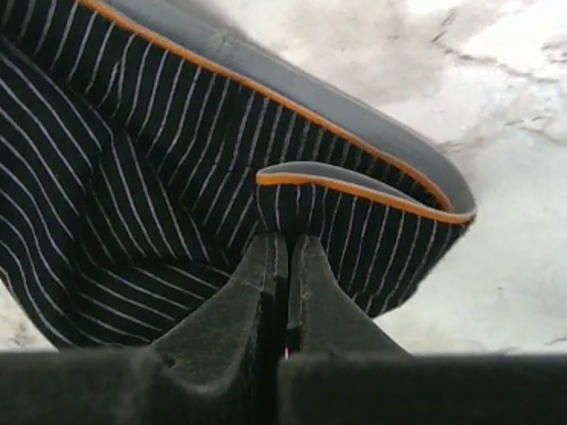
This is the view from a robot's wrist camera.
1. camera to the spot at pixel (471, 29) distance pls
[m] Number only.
0.168
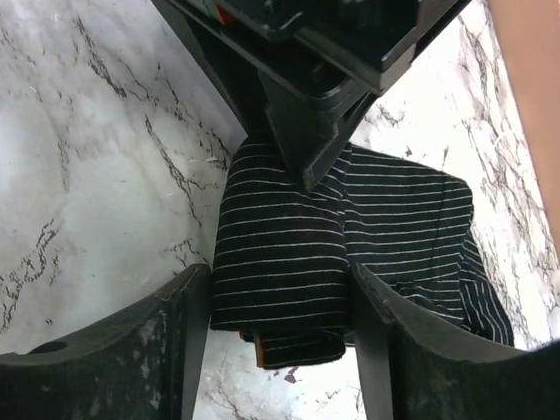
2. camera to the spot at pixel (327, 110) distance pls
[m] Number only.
0.081
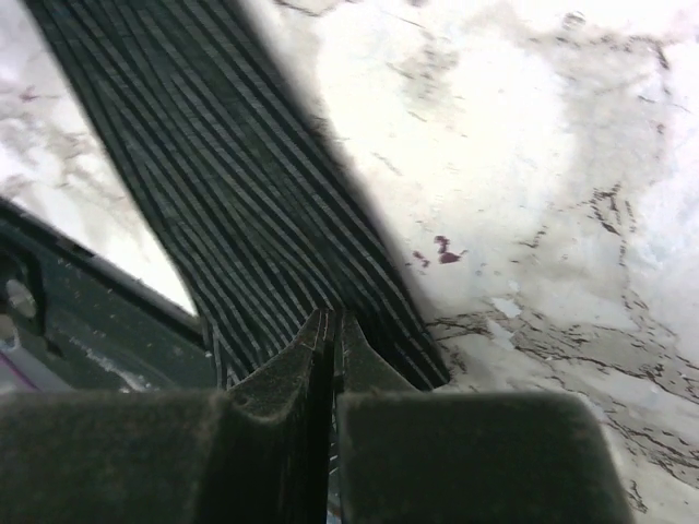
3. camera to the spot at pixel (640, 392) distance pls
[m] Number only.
0.125
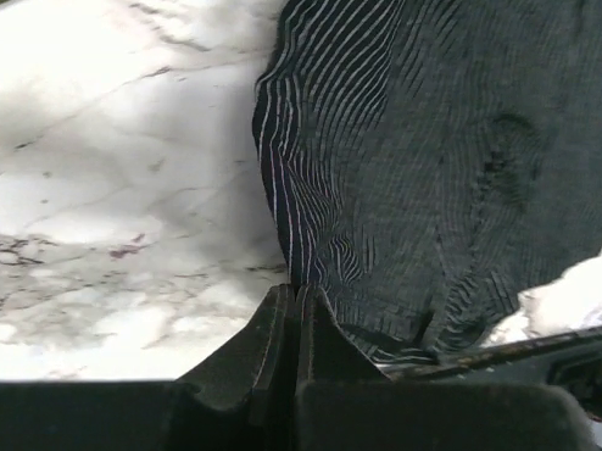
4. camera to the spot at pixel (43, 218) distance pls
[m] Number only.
0.170
